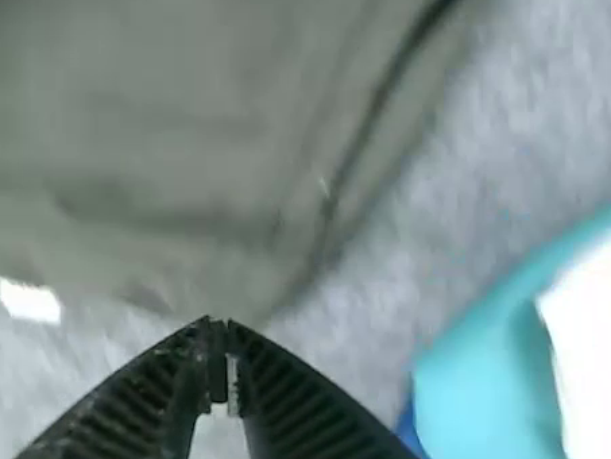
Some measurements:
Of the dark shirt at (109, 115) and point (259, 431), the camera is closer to point (259, 431).
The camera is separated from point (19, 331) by 8 in.
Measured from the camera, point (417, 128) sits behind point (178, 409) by 3 in.
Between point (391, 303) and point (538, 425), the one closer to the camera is point (538, 425).
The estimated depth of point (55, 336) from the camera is 8 in.
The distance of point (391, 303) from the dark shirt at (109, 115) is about 4 in.
